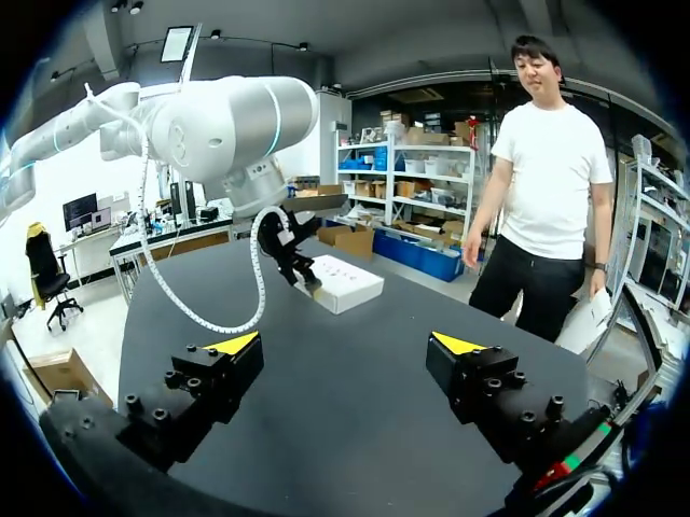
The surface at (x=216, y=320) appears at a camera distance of 0.392 meters.
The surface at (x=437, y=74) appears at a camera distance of 2.241 meters.
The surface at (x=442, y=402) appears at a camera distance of 0.241 meters.
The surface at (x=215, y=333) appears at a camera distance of 0.357 meters.
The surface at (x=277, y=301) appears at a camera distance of 0.478 meters.
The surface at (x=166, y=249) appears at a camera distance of 1.186 meters.
